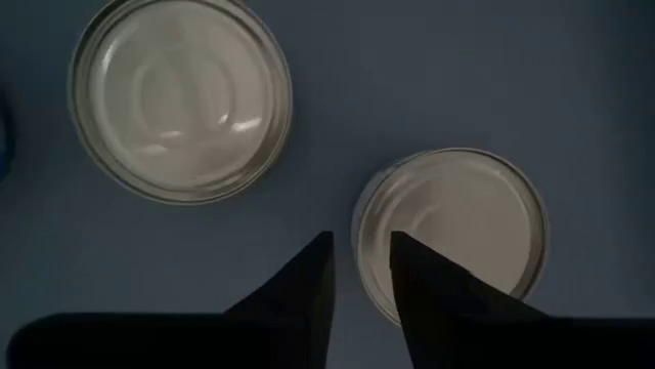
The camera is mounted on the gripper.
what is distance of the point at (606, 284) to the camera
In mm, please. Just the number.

184

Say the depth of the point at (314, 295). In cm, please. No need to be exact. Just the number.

6

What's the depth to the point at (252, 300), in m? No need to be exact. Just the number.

0.06

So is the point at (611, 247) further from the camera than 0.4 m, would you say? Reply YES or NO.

NO.

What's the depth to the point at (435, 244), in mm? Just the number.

143

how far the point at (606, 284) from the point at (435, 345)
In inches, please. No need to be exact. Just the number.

7

